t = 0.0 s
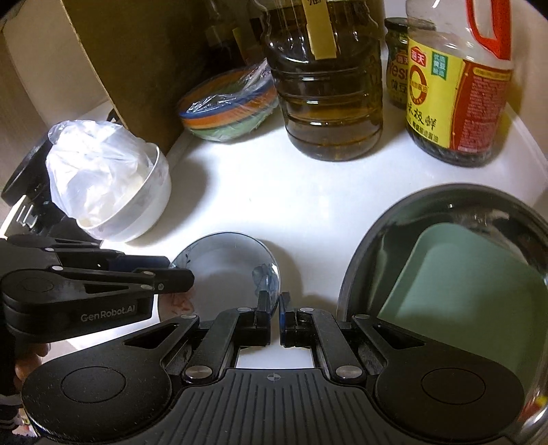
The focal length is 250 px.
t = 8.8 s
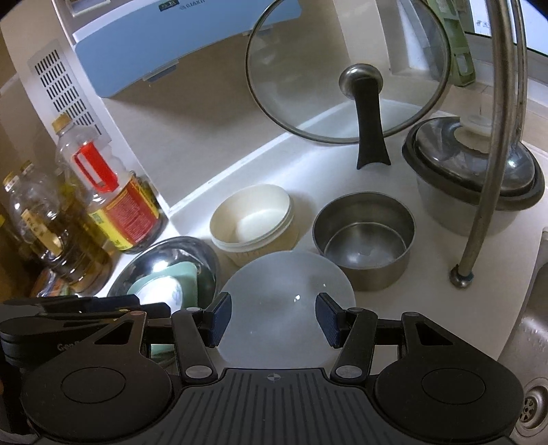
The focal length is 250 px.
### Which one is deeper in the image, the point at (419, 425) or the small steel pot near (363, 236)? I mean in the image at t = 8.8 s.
The small steel pot near (363, 236).

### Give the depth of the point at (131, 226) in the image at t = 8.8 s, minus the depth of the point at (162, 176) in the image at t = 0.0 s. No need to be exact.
16 cm.

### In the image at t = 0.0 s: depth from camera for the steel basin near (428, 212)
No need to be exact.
17 cm.

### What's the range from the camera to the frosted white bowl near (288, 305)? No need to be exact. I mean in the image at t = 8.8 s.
24 cm.

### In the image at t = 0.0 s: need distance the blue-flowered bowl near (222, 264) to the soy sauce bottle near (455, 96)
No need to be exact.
24 cm.

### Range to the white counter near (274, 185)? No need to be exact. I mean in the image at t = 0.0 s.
26 cm.

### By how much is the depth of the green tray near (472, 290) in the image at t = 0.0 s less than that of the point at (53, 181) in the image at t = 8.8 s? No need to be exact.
29 cm.

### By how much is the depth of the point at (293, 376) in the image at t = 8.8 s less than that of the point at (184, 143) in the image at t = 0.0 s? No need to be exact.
31 cm.

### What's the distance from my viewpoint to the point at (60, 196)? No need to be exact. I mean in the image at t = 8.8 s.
44 cm.

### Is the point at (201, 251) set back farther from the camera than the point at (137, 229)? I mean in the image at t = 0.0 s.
Nope.

